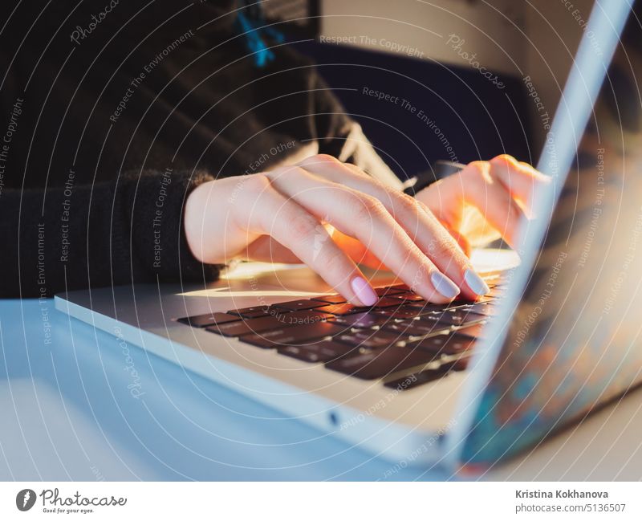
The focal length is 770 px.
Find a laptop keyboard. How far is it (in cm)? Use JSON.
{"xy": [366, 331], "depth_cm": 38.0}
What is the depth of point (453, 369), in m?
0.330
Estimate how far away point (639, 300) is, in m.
0.354
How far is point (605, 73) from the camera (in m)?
0.337
